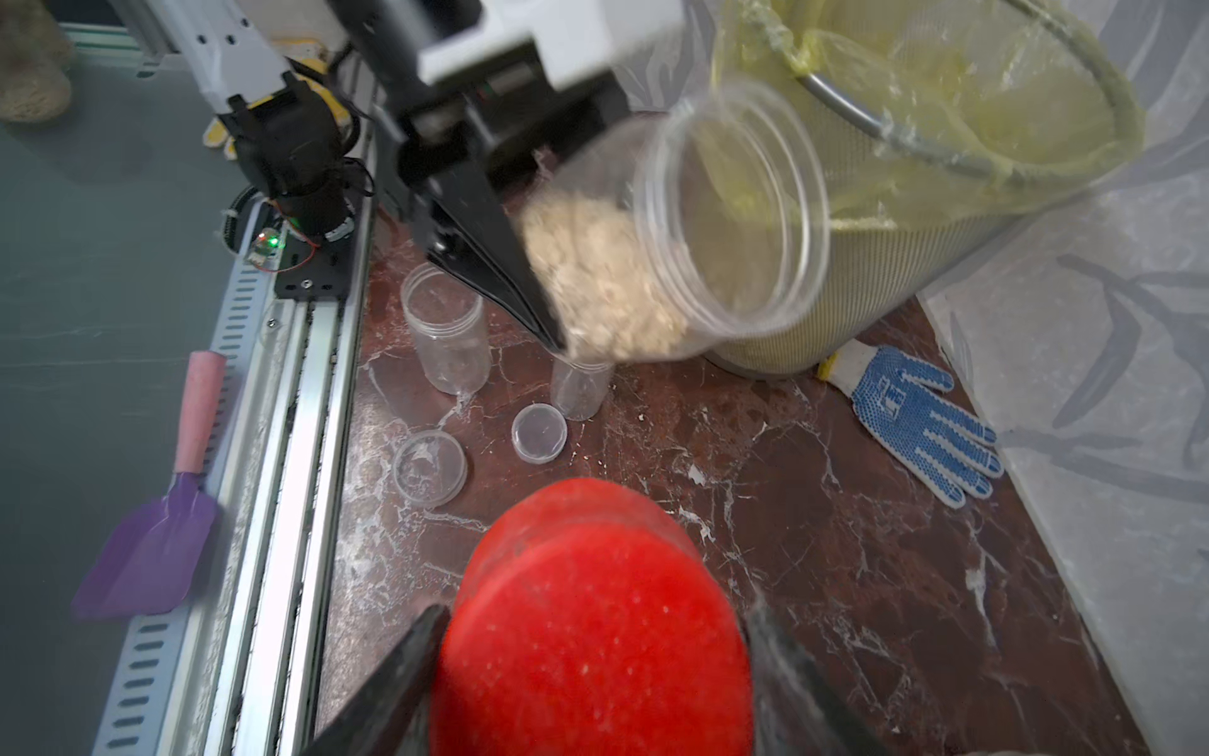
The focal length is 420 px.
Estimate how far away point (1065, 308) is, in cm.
45.6
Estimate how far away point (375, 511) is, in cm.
38.1
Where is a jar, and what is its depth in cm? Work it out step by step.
Location: (447, 332)
Endpoints: (413, 337), (485, 319)
Apparent size = √((485 − 413)² + (337 − 319)²) = 74 px
True size ≈ 5.9 cm
Distance from the camera = focal length × true size / apparent size = 420 × 5.9 / 74 = 33.5 cm
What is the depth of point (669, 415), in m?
0.46
